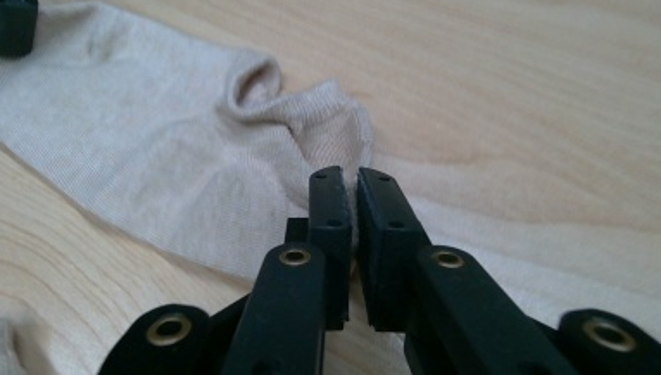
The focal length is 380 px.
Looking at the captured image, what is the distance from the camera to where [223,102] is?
12.4 centimetres

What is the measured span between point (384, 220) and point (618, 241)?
0.08 meters

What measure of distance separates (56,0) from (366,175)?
187mm

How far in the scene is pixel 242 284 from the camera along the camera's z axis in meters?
0.09

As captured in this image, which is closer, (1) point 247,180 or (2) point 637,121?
(1) point 247,180

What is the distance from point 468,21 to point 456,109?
5.2 centimetres

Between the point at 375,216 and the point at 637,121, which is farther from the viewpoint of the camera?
the point at 637,121

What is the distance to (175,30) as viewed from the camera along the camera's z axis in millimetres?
165

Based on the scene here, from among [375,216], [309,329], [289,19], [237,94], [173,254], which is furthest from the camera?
[289,19]

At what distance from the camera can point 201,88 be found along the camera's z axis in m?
0.14

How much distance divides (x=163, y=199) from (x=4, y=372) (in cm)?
5.6

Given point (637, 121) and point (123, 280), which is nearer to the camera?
point (123, 280)

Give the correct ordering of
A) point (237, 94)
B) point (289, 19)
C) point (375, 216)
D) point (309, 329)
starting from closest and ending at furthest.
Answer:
point (309, 329)
point (375, 216)
point (237, 94)
point (289, 19)

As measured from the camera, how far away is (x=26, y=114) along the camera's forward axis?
0.13 meters

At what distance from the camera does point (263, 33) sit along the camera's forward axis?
0.16 meters

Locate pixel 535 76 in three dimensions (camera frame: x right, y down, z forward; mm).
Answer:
(80, -43, 149)

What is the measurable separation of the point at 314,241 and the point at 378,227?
13mm

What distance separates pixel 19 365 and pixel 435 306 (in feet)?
0.35

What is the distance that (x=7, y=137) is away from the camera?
0.404 feet

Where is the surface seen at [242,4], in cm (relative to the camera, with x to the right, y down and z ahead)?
(-4.1, -8.6, 17.4)

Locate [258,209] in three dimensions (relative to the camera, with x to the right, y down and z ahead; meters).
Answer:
(-0.019, 0.006, 0.100)

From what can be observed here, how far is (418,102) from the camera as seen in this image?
0.14 metres

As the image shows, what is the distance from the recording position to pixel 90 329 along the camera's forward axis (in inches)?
4.05
